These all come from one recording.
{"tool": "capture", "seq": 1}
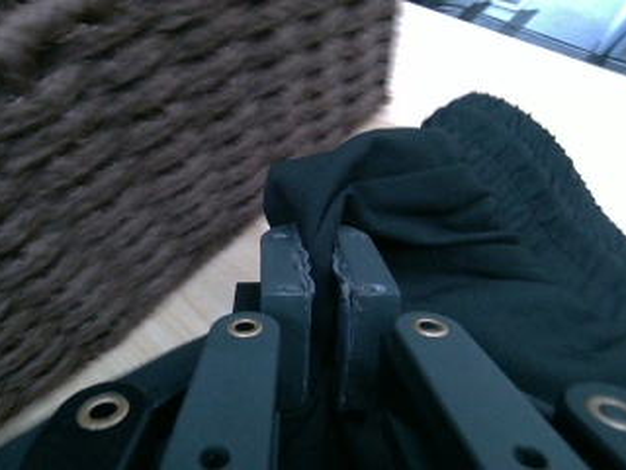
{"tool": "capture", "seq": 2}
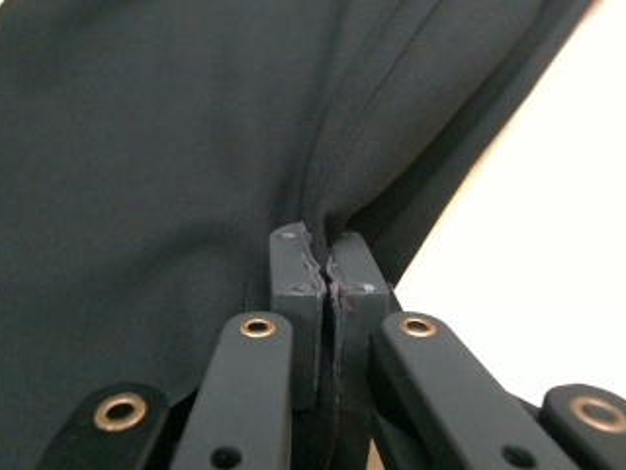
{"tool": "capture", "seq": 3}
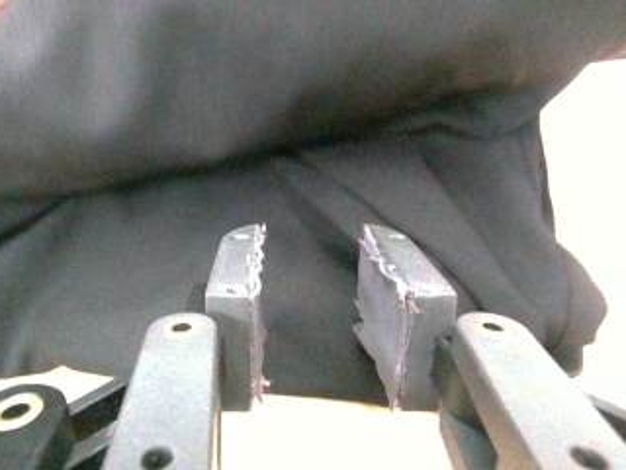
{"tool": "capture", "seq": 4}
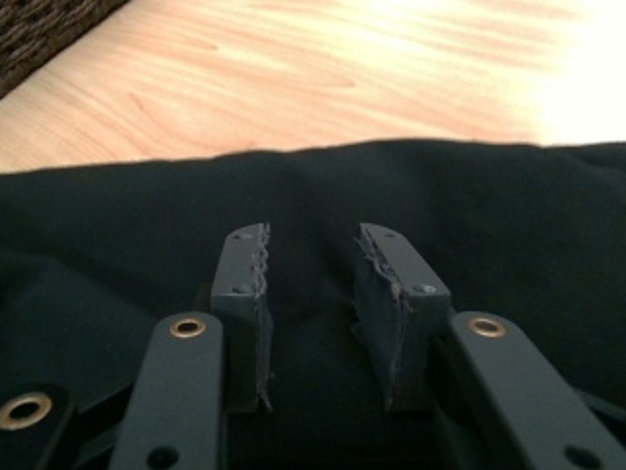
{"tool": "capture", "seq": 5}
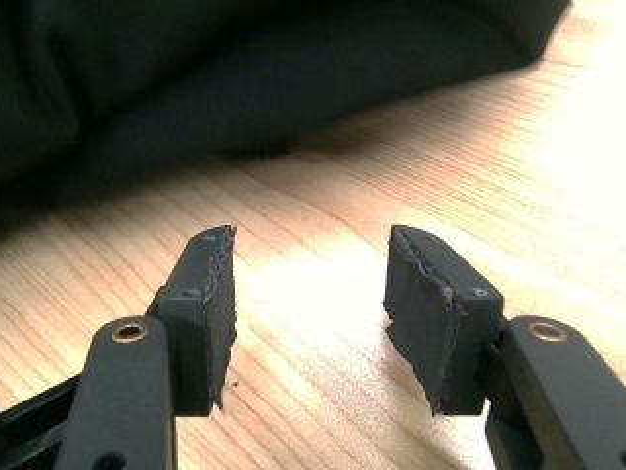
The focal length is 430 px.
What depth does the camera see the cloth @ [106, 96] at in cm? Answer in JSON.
{"value_cm": 12.4}
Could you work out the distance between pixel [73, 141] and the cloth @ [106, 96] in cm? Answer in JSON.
{"value_cm": 2.0}
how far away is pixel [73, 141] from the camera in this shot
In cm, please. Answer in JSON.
{"value_cm": 13.1}
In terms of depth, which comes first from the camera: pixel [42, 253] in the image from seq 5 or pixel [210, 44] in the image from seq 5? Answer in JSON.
{"value": "pixel [210, 44] in the image from seq 5"}
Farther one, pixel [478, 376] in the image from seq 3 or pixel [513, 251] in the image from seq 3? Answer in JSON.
{"value": "pixel [513, 251] in the image from seq 3"}
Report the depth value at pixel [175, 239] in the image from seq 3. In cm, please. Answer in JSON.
{"value_cm": 14.0}
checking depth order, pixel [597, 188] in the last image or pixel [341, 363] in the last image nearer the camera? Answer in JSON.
{"value": "pixel [341, 363] in the last image"}
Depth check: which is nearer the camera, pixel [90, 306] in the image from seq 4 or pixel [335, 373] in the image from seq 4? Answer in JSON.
{"value": "pixel [335, 373] in the image from seq 4"}
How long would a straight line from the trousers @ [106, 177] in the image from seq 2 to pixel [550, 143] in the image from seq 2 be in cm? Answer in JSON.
{"value_cm": 16.6}
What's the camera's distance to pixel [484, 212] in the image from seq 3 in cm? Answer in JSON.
{"value_cm": 13.5}
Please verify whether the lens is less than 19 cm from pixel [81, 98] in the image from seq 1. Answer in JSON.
{"value": true}
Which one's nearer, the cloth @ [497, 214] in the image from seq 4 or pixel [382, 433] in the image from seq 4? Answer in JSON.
{"value": "pixel [382, 433] in the image from seq 4"}
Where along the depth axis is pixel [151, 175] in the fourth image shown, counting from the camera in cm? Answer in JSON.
{"value_cm": 16.6}
